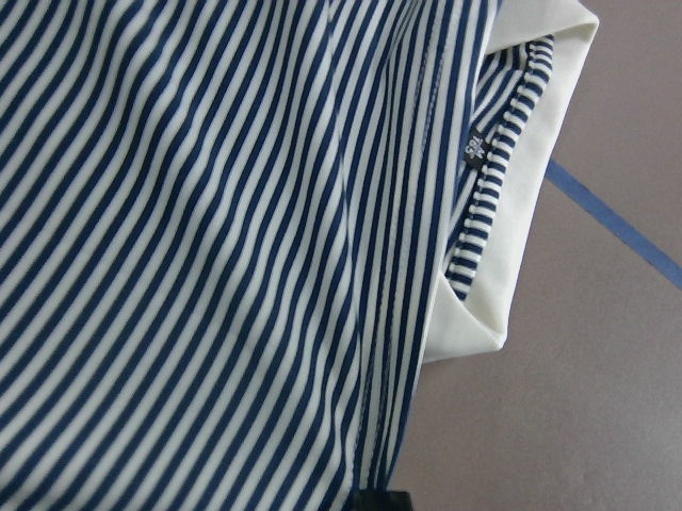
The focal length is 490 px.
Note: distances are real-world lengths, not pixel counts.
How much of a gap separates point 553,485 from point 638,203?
0.142 meters

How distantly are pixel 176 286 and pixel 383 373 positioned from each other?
0.251ft

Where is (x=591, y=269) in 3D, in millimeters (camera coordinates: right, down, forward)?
(118, 8, 232)

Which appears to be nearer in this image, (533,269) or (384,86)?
(384,86)

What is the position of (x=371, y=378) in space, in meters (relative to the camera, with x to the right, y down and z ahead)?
(0.010, 0.044, 0.174)

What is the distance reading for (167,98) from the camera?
0.166 meters

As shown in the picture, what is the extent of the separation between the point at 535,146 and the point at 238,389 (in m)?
0.163

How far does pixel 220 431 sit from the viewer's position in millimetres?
161

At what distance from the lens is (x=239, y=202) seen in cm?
17.2

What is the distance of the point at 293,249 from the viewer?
17.6 centimetres

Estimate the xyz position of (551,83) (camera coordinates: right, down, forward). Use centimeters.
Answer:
(9.5, -7.7, 22.3)

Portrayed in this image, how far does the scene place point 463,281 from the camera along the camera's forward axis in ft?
0.645

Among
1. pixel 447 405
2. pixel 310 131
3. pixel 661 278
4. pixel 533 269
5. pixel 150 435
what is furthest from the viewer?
pixel 661 278

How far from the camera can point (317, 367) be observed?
0.171m

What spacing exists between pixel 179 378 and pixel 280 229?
0.060 m

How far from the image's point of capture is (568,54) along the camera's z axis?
22.7 centimetres

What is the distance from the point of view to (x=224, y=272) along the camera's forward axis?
166 mm

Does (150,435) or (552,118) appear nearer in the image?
(150,435)

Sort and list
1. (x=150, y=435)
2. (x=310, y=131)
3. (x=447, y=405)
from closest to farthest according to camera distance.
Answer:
(x=150, y=435) < (x=310, y=131) < (x=447, y=405)

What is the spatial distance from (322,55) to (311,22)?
13 millimetres

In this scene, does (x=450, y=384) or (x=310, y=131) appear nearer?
(x=310, y=131)

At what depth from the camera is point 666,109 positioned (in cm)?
26.1

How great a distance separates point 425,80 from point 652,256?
15.4 cm
